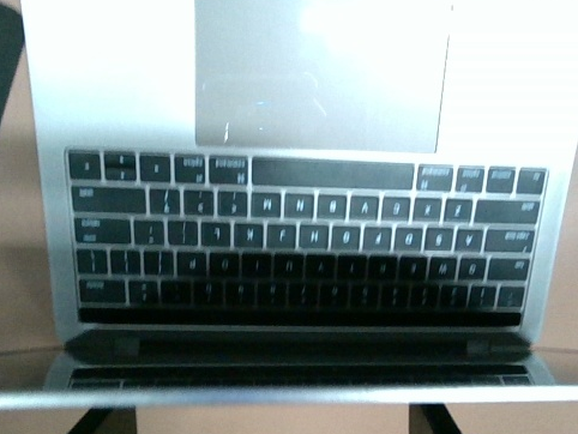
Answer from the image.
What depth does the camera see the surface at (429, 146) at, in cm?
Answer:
26.2 cm
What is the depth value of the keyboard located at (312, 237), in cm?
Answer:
27.3 cm
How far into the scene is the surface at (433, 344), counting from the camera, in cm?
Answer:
29.4 cm
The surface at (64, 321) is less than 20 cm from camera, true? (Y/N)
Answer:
N
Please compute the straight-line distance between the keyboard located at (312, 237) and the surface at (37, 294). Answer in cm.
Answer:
16.8 cm
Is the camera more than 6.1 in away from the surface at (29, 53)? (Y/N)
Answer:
Y
